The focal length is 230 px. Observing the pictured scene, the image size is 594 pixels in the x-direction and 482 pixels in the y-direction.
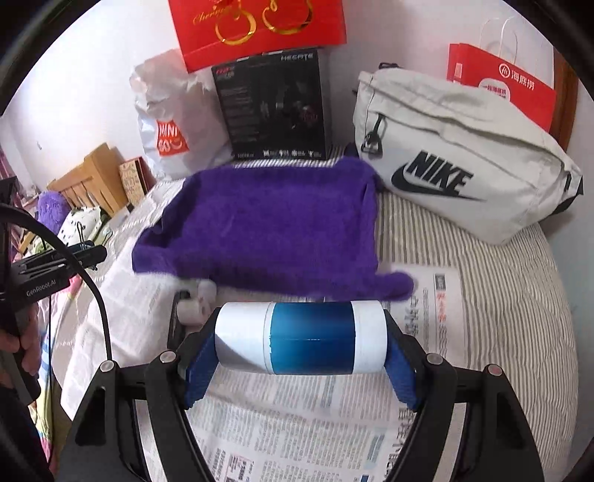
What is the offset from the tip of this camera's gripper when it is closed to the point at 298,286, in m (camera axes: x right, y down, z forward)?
(-0.005, -0.001, 0.107)

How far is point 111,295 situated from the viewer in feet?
0.91

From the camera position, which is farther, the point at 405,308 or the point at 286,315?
the point at 405,308

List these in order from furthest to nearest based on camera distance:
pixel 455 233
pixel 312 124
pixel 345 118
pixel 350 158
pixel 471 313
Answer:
pixel 345 118 → pixel 312 124 → pixel 350 158 → pixel 455 233 → pixel 471 313

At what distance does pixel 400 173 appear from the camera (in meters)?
0.30

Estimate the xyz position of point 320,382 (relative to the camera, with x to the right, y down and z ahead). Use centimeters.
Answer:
(1.8, 12.1, 18.7)

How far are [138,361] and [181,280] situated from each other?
13.0 cm

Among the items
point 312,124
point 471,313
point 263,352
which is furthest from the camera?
point 312,124

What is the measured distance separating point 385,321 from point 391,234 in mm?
228

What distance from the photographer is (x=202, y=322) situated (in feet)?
0.75

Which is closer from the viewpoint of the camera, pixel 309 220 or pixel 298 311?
pixel 298 311

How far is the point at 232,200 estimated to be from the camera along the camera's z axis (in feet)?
1.23

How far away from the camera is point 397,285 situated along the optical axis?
21.3 centimetres

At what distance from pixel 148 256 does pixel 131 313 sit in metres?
0.09

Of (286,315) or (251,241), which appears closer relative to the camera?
(286,315)

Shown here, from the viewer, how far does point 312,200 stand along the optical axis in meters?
0.35

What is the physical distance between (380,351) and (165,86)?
487mm

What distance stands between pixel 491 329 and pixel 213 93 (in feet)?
2.06

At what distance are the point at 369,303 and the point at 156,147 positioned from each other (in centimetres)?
52.2

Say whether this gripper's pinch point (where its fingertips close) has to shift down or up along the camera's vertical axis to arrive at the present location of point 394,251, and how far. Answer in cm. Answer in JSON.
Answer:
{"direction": "up", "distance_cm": 3.7}

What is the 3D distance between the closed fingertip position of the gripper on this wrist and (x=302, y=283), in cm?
10.3

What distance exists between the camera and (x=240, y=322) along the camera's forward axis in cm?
9.3

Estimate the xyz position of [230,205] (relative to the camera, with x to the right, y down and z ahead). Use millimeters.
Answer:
(-121, -79, 368)

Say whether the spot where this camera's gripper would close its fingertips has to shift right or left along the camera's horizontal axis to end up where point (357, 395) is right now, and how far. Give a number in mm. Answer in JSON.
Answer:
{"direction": "right", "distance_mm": 49}

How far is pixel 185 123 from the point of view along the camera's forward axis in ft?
1.14

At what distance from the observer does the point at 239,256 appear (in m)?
0.29

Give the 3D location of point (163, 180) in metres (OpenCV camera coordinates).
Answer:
(-0.357, -0.186, 0.488)
